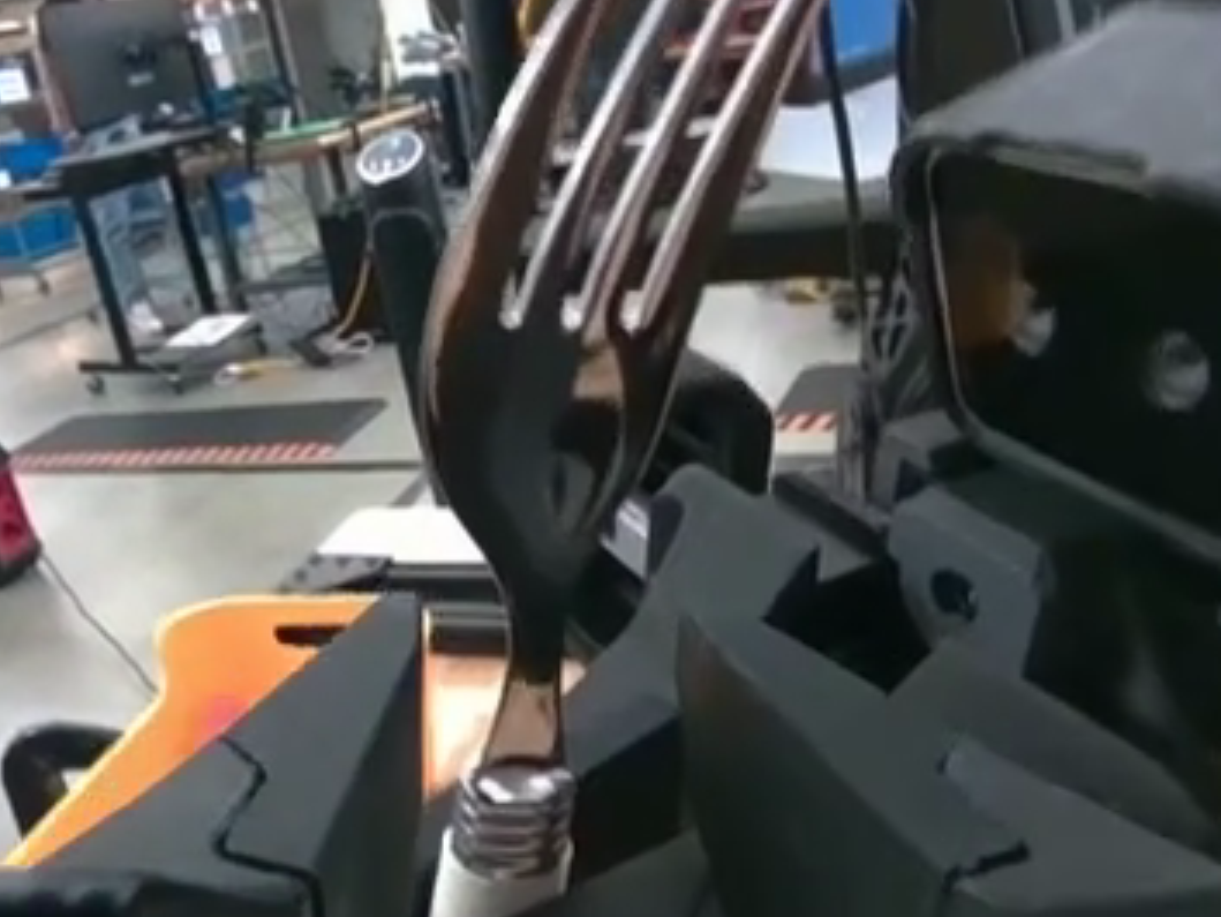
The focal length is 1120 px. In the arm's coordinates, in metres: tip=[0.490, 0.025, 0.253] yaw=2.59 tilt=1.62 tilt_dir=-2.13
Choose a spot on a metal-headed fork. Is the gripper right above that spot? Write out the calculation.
Metal-headed fork: pixel (534, 455)
Spot straight below the gripper: (556, 641)
Offset right in the image ≈ 0.001 m
Offset up in the image ≈ -0.002 m
Image right, in the arm's axes = (cos(yaw), sin(yaw)) = (cos(2.59), sin(2.59)) = (-0.852, 0.524)
Image up, in the arm's axes = (-sin(yaw), cos(yaw)) = (-0.524, -0.852)
Move = offset right · image right + offset up · image up = 0.001 · (-0.852, 0.524) + (-0.002) · (-0.524, -0.852) = (0.000, 0.002) m
New position = tip + move = (0.490, 0.025) + (0.000, 0.002) = (0.490, 0.027) m
Length of the move = √(0.000² + 0.002²) = 0.002 m
Lined up (within 0.02 m)? 0.002 < 0.02, so yes
